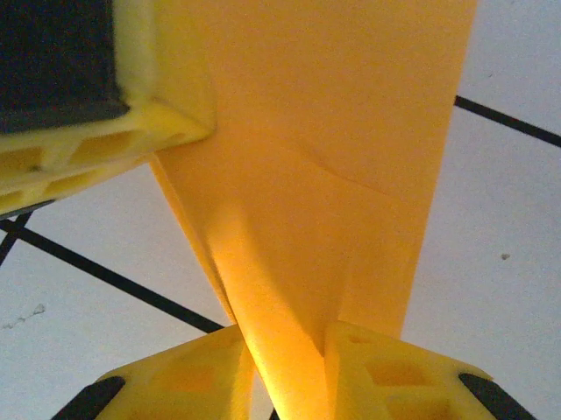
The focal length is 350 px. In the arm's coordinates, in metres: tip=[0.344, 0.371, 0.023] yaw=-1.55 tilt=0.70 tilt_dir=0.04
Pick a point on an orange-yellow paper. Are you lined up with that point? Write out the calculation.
Orange-yellow paper: at (301, 205)
Going straight down, the gripper lands at: (288, 338)
Error right in the picture ≈ 0.005 m
Error up in the picture ≈ 0.039 m
Picture right, in the arm's axes = (cos(yaw), sin(yaw)) = (cos(-1.55), sin(-1.55)) = (0.021, -1.000)
Picture up, in the arm's axes = (-sin(yaw), cos(yaw)) = (1.000, 0.021)
Move = error right · picture right + error up · picture up = 0.005 · (0.021, -1.000) + 0.039 · (1.000, 0.021) = (0.039, -0.004) m
Target = tip + move = (0.344, 0.371) + (0.039, -0.004) = (0.383, 0.367) m
Length of the move = √(0.039² + (-0.004)²) = 0.039 m
Lined up (within 0.02 m)? 0.039 ≥ 0.02, so no
